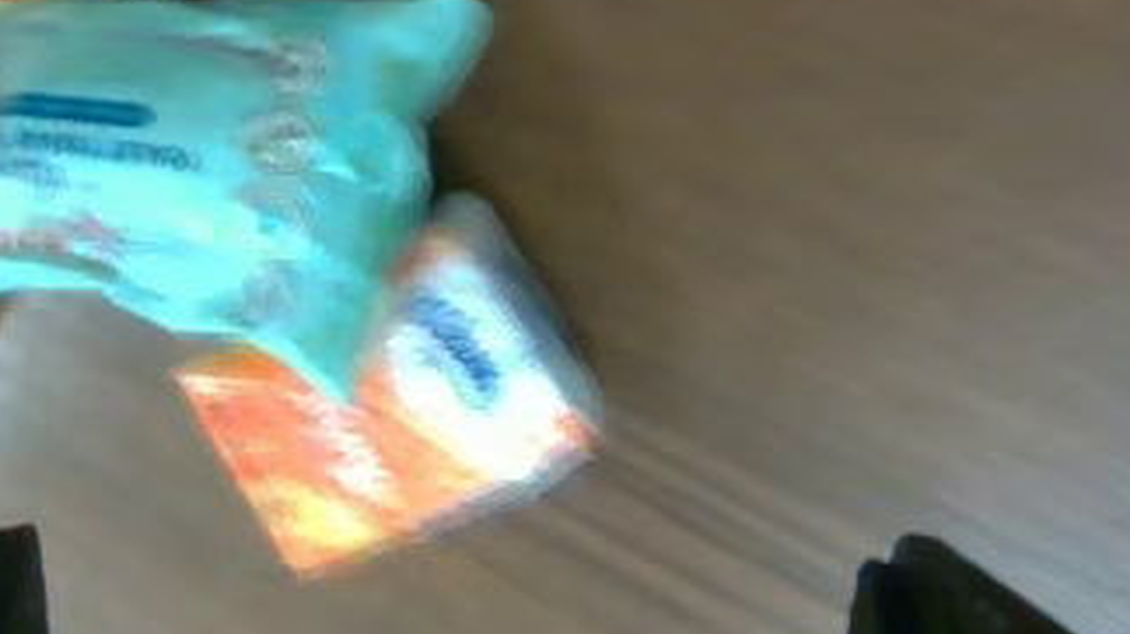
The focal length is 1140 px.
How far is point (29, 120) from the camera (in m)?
0.227
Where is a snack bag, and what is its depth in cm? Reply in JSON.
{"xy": [463, 429], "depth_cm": 22.3}
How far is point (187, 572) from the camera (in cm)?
28.5
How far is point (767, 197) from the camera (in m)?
0.217
